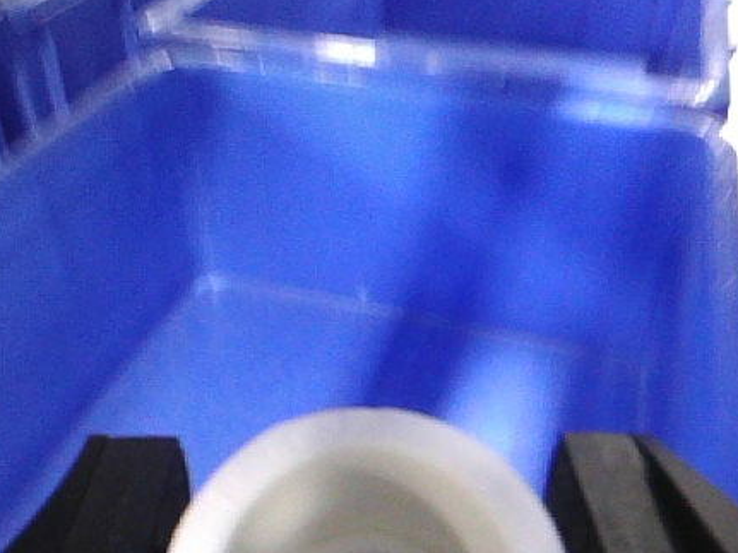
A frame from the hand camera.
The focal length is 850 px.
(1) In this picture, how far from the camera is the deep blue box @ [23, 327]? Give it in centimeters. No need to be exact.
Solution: About 39 centimeters from the camera.
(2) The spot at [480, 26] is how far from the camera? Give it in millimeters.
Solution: It's roughly 870 millimeters from the lens.
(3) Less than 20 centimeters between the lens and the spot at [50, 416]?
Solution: no
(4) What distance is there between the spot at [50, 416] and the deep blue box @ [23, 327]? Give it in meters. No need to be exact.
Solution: ~0.06 meters
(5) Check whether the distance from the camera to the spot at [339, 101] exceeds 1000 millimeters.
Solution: no
